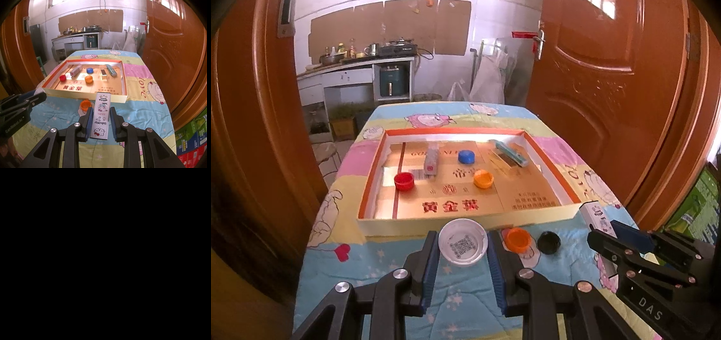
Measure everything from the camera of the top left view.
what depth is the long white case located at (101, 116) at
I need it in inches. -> The camera is 4.4 in from the long white case located at (101, 116).
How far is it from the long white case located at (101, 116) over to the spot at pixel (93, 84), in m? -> Looks like 0.181 m.
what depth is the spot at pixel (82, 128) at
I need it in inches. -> Roughly 3.0 in from the viewpoint.
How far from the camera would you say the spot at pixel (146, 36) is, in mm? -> Roughly 736 mm from the viewpoint.
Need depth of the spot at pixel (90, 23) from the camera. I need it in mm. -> 1531 mm.
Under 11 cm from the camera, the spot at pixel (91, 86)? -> no
